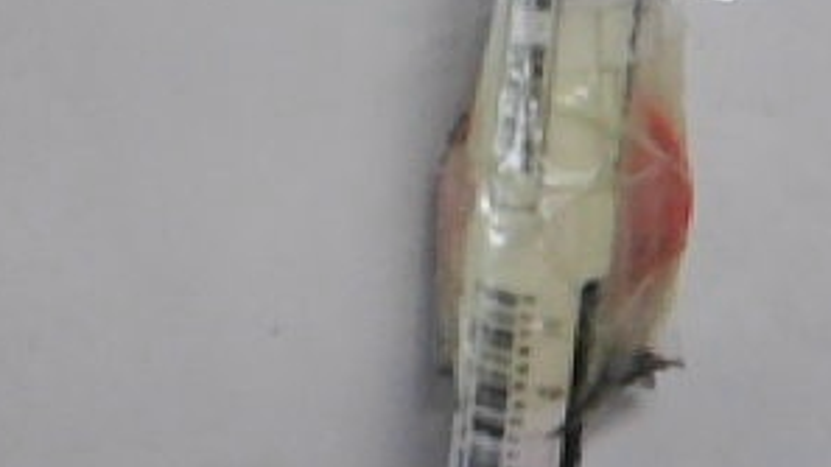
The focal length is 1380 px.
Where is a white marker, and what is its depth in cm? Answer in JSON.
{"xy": [549, 110], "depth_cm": 14.1}
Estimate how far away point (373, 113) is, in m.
0.165
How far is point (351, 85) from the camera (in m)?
0.164
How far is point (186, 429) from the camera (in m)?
0.169
